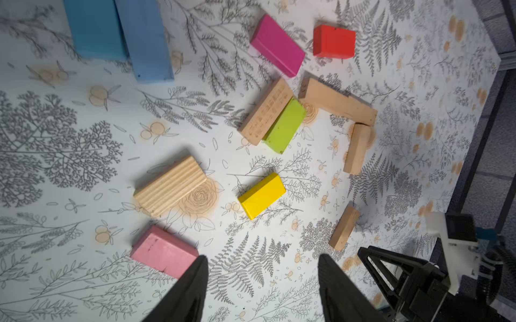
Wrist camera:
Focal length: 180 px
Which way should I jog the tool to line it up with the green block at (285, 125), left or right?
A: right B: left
A

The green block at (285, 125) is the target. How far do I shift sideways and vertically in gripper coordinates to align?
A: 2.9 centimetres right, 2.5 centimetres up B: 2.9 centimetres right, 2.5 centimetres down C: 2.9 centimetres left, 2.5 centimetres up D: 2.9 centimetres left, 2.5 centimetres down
A

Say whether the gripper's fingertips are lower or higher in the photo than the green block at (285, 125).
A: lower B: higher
A

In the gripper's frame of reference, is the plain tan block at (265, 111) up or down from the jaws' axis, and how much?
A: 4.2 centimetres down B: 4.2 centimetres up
B

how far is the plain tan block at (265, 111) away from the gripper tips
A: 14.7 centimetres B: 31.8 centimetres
A

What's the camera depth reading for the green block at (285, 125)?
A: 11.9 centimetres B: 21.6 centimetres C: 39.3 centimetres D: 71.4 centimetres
B

